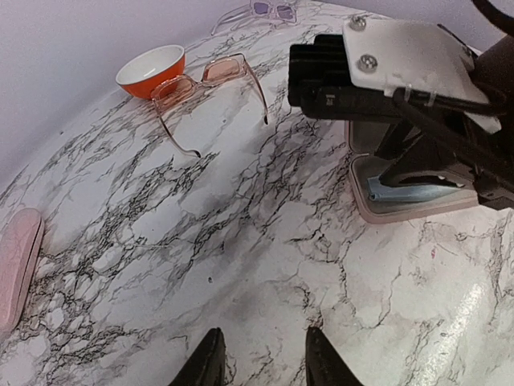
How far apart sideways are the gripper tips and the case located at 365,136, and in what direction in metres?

Right by 0.092 m

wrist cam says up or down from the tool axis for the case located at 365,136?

Up

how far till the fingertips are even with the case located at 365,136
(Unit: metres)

0.172 m

